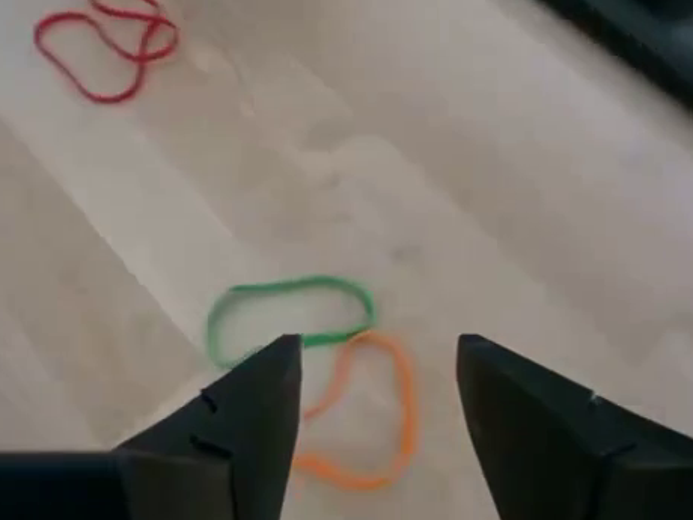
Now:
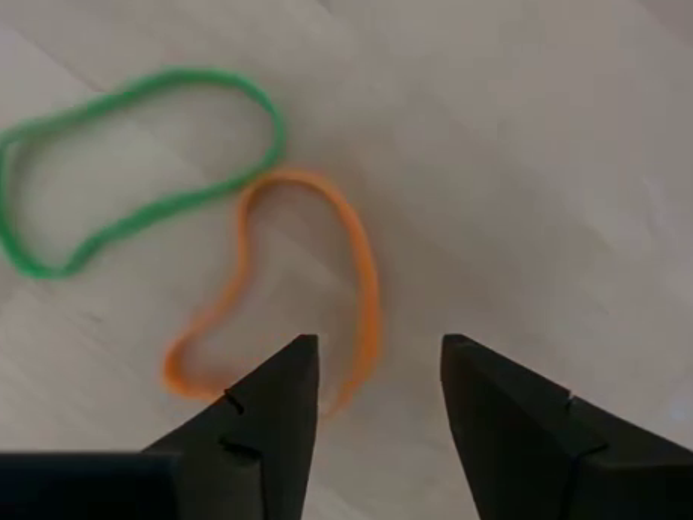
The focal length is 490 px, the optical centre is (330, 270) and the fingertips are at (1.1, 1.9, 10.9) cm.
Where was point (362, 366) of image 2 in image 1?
[402, 462]
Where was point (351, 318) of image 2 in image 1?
[397, 429]
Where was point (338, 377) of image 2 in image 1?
[384, 467]
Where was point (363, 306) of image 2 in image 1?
[406, 423]
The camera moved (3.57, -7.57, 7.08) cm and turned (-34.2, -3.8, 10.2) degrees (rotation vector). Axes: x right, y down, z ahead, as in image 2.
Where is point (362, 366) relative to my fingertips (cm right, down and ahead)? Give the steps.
Match in image 1: (402, 462)
Lens distortion: small
Without the rotation = (402, 462) rotated by (34.2, 3.8, -10.2) degrees = (439, 142)
Parallax in y = 142 - 366 = -224 px
Pixels from centre = 142 - 270 = -128 px
Depth = (focal length * move down - pixels from centre * move ahead) / parallax = (490 * (-7.57) - (-128) * 7.08) / (-224) = (-3709.3 - (-906.24)) / (-224) = -2803.06 / (-224) = 12.5 cm
Right of the camera = (x - centre x) * depth / focal length = (362 - 330) * 12.5 / 490 = 0.8 cm
Down from the camera = (y - centre y) * depth / focal length = (366 - 270) * 12.5 / 490 = 2.4 cm
From the fingertips = (right, down, depth) - fingertips = (0.8, 2.4, 12.5) - (1.1, 1.9, 10.9) = (-0.3, 0.5, 1.6) cm
Would the fingertips close on that exact spot? maybe
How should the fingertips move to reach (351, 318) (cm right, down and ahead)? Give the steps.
Match in image 1: (397, 429)
Lens distortion: small
Without the rotation = (397, 429) rotated by (34.2, 3.8, -10.2) degrees = (432, 111)
Parallax in y = 111 - 318 = -207 px
Pixels from centre = 111 - 270 = -159 px
Depth = (focal length * move down - pixels from centre * move ahead) / parallax = (490 * (-7.57) - (-159) * 7.08) / (-207) = (-3709.3 - (-1125.72)) / (-207) = -2583.58 / (-207) = 12.5 cm
Right of the camera = (x - centre x) * depth / focal length = (351 - 330) * 12.5 / 490 = 0.5 cm
Down from the camera = (y - centre y) * depth / focal length = (318 - 270) * 12.5 / 490 = 1.2 cm
From the fingertips = (right, down, depth) - fingertips = (0.5, 1.2, 12.5) - (1.1, 1.9, 10.9) = (-0.6, -0.7, 1.6) cm
Would the fingertips close on that exact spot? no
